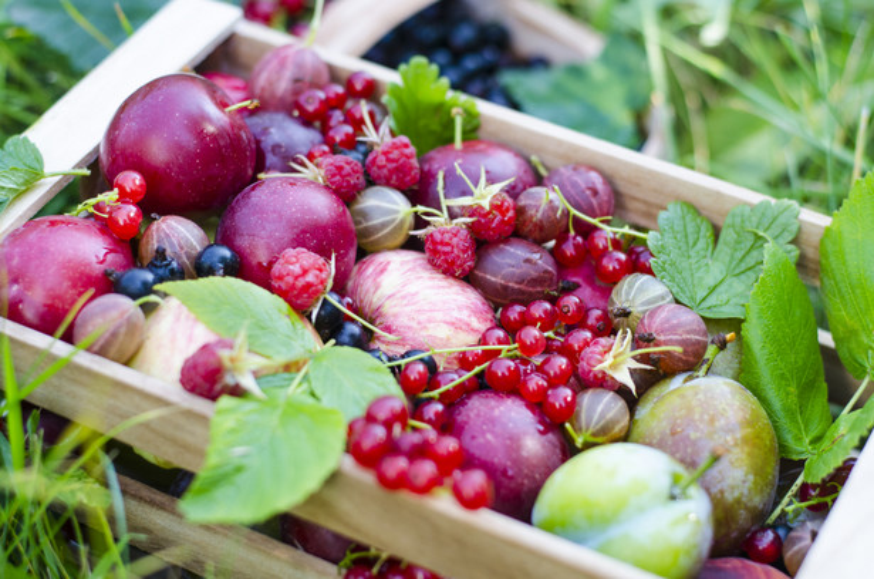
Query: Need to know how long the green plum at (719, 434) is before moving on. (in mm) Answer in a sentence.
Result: The actual length of the green plum at (719, 434) is close to 47 millimetres.
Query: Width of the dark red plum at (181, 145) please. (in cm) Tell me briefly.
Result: The dark red plum at (181, 145) measures 4 centimetres across.
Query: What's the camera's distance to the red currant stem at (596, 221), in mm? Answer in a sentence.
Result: From the viewpoint of this photo, the red currant stem at (596, 221) is 389 millimetres away.
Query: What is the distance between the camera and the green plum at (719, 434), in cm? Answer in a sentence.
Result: The range from the camera to the green plum at (719, 434) is 34 centimetres.
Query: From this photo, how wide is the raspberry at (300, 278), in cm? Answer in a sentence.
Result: The real-world width of the raspberry at (300, 278) is close to 2 centimetres.
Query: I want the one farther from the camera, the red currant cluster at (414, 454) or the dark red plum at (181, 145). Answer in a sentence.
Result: Given the red currant cluster at (414, 454) and the dark red plum at (181, 145), the farther one from the lens is the dark red plum.
